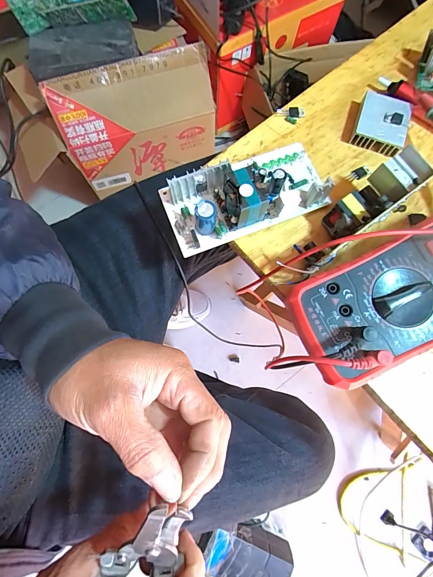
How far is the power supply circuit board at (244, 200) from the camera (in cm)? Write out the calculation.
Opposite edges: (175, 238), (331, 181)
Physical size: about 14.7 cm
Size in the image = sqrt((331 - 175)^2 + (238 - 181)^2) = 166 px
Focal length: about 310 px
Distance = focal length * physical size / size in the image = 310 * 14.7 / 166 = 27.5 cm
